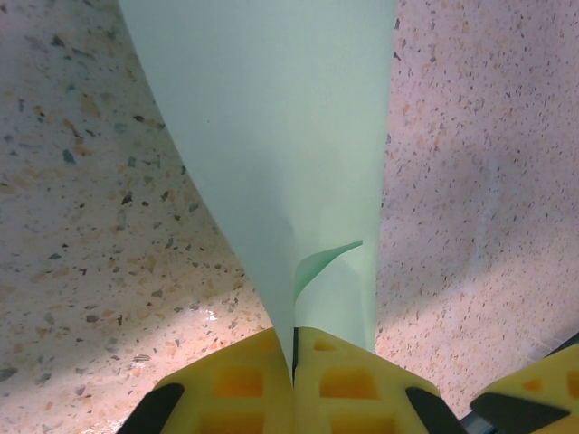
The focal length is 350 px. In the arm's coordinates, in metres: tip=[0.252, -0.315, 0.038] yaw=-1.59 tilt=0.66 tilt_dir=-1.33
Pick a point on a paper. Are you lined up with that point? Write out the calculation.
Paper: at (270, 89)
Where the gripper would land if lowered straight down: (243, 300)
Gap right in the picture ≈ 0.010 m
Gap up in the picture ≈ 0.065 m
Picture right, in the arm's axes = (cos(yaw), sin(yaw)) = (cos(-1.59), sin(-1.59)) = (-0.019, -1.000)
Picture up, in the arm's axes = (-sin(yaw), cos(yaw)) = (1.000, -0.019)
Move = gap right · picture right + gap up · picture up = 0.010 · (-0.019, -1.000) + 0.065 · (1.000, -0.019) = (0.065, -0.011) m
New position = tip + move = (0.252, -0.315) + (0.065, -0.011) = (0.317, -0.326) m
Length of the move = √(0.065² + (-0.011)²) = 0.066 m
Lined up (within 0.02 m)? 0.066 ≥ 0.02, so no
